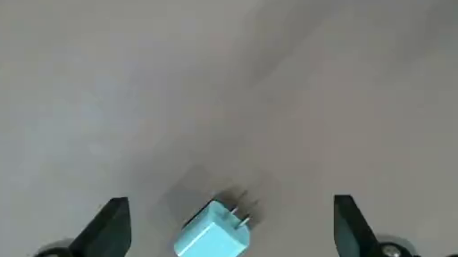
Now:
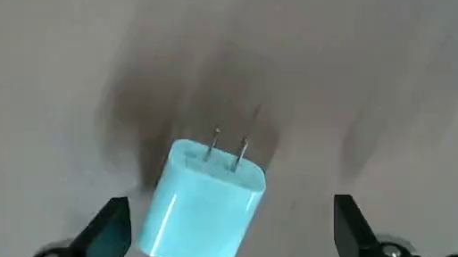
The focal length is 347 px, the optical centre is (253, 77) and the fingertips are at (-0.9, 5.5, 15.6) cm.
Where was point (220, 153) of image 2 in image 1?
[231, 215]
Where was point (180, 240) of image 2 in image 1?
[195, 252]
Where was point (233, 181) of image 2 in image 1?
[233, 235]
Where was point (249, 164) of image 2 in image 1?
[244, 227]
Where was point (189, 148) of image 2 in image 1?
[218, 209]
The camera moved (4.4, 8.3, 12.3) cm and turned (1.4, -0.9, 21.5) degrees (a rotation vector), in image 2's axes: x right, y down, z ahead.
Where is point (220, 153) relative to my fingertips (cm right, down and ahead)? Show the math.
Match in image 1: (231, 215)
Lens distortion: small
Without the rotation = (231, 215) rotated by (-1.4, 0.9, -21.5) degrees = (290, 222)
Disparity in x = 290 - 220 = 70 px
Pixels from centre = 290 - 253 = 37 px
Depth = (focal length * move right - pixels from centre * move ahead) / disparity = (347 * 4.4 - 37 * 12.3) / 70 = (1526.8 - 455.1) / 70 = 1071.7 / 70 = 15.3 cm
Right of the camera = (x - centre x) * depth / focal length = (220 - 253) * 15.3 / 347 = -1.5 cm
Down from the camera = (y - centre y) * depth / focal length = (153 - 77) * 15.3 / 347 = 3.4 cm
From the fingertips = (right, down, depth) - fingertips = (-1.5, 3.4, 15.3) - (-0.9, 5.5, 15.6) = (-0.6, -2.1, -0.3) cm
Would closing now pinch that exact spot? no
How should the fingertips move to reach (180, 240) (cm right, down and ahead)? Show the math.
Match in image 1: (195, 252)
Lens distortion: small
Without the rotation = (195, 252) rotated by (-1.4, 0.9, -21.5) degrees = (270, 271)
Disparity in x = 270 - 180 = 90 px
Pixels from centre = 270 - 253 = 17 px
Depth = (focal length * move right - pixels from centre * move ahead) / disparity = (347 * 4.4 - 17 * 12.3) / 90 = (1526.8 - 209.1) / 90 = 1317.7 / 90 = 14.6 cm
Right of the camera = (x - centre x) * depth / focal length = (180 - 253) * 14.6 / 347 = -3.1 cm
Down from the camera = (y - centre y) * depth / focal length = (240 - 77) * 14.6 / 347 = 6.9 cm
From the fingertips = (right, down, depth) - fingertips = (-3.1, 6.9, 14.6) - (-0.9, 5.5, 15.6) = (-2.2, 1.4, -1.0) cm
Would closing now pinch that exact spot? maybe
